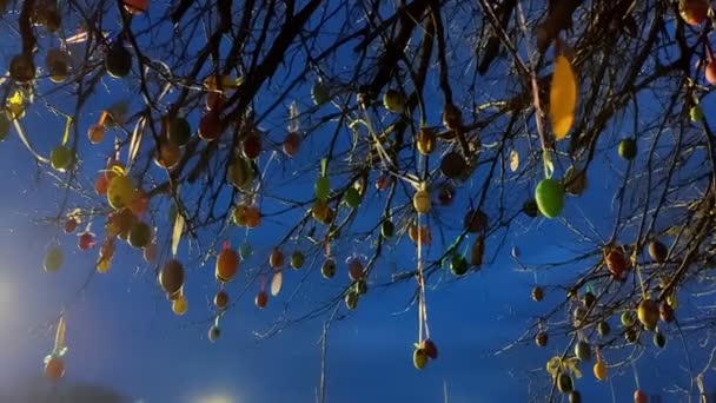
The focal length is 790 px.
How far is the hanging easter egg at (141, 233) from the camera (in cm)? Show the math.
Edge pixels: (140, 220), (140, 248)
Actual size ~ 3.9 cm
Size in the image = 248 - 220 = 28 px
Depth = focal length * actual size / size in the image = 790 * 3.9 / 28 = 110.0 cm
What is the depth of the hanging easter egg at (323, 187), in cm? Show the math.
Edge pixels: (323, 176), (321, 199)
Actual size ~ 4.5 cm
Size in the image = sqrt((323 - 321)**2 + (199 - 176)**2) = 23 px
Depth = focal length * actual size / size in the image = 790 * 4.5 / 23 = 154.6 cm
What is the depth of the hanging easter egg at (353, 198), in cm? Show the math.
Edge pixels: (352, 187), (352, 208)
Actual size ~ 5.1 cm
Size in the image = 208 - 187 = 21 px
Depth = focal length * actual size / size in the image = 790 * 5.1 / 21 = 191.9 cm
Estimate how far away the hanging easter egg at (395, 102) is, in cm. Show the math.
Edge pixels: (394, 89), (394, 113)
Actual size ~ 4.7 cm
Size in the image = 113 - 89 = 24 px
Depth = focal length * actual size / size in the image = 790 * 4.7 / 24 = 154.7 cm
